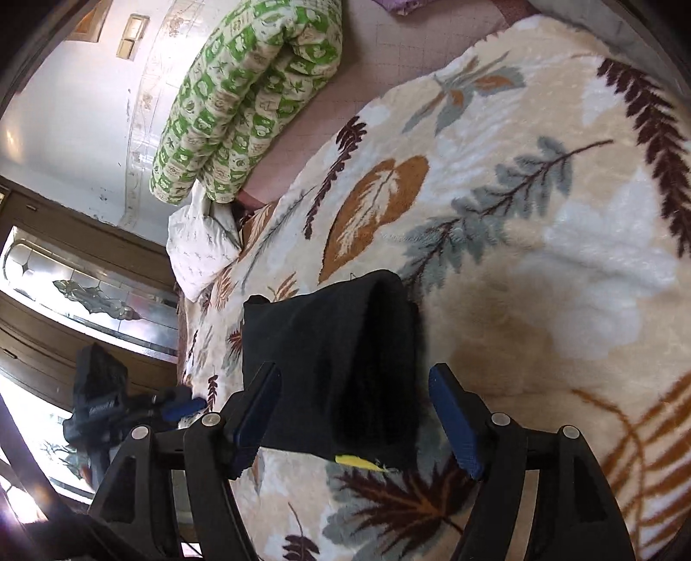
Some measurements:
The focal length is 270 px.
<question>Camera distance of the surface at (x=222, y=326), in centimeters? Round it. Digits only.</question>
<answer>54</answer>
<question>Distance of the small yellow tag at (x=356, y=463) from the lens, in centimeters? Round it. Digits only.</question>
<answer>16</answer>
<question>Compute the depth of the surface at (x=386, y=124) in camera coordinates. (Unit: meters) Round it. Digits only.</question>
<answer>0.30</answer>
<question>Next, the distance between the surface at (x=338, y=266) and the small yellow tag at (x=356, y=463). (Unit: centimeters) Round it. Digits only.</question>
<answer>19</answer>
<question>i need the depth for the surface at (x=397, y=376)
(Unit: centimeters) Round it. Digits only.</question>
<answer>15</answer>
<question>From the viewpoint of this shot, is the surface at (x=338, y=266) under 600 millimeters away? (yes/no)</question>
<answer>yes</answer>
